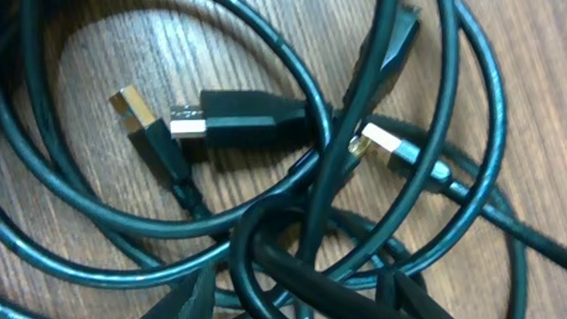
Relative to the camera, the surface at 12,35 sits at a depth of 11.8cm.
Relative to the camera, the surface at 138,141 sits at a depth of 12.1cm.
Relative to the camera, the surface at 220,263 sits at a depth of 13.4cm.
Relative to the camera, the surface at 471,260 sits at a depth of 15.0cm.
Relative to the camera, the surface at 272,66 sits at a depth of 13.8cm.
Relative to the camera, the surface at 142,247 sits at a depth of 12.8cm.
